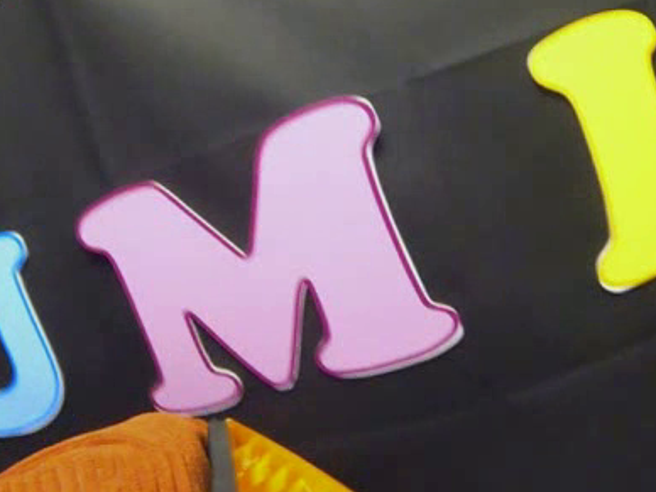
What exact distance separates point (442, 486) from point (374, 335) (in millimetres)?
215

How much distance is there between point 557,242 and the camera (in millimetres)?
459

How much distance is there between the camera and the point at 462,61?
0.453 meters

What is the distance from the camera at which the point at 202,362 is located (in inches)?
20.69

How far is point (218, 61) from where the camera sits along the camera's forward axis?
485 mm

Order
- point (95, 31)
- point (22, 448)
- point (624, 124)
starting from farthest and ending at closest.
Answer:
point (22, 448), point (95, 31), point (624, 124)

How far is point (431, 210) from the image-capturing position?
18.50 inches

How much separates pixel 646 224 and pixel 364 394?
0.320m

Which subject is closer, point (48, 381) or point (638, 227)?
point (638, 227)

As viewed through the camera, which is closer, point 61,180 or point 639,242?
point 639,242

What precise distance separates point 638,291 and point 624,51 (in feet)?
0.807

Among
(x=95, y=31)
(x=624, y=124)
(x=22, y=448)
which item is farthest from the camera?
(x=22, y=448)

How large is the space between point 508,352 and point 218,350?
27.9 centimetres

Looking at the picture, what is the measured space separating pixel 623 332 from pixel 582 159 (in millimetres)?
188

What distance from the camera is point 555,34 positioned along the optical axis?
17.09 inches

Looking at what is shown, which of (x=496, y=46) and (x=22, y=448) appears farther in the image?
(x=22, y=448)

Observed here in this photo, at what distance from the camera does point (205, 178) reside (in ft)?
1.629

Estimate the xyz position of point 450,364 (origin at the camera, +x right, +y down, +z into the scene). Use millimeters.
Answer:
(119, 127, 492)

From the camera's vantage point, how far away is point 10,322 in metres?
0.550

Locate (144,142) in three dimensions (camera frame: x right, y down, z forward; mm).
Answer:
(-181, -115, 503)

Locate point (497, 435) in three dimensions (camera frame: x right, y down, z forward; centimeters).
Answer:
(18.1, 21.6, 49.8)

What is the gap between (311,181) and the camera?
18.86 inches

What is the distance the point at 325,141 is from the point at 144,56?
0.215 meters
